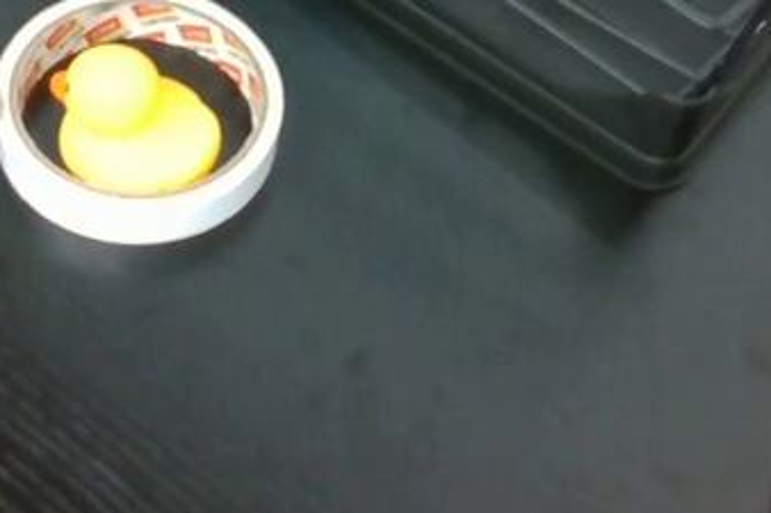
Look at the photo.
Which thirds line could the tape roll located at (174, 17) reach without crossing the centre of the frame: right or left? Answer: left
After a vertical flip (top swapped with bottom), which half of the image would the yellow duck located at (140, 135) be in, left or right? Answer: left
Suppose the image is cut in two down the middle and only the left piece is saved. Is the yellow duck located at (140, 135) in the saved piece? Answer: yes
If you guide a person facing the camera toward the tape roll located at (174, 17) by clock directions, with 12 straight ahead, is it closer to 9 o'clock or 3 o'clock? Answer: 3 o'clock
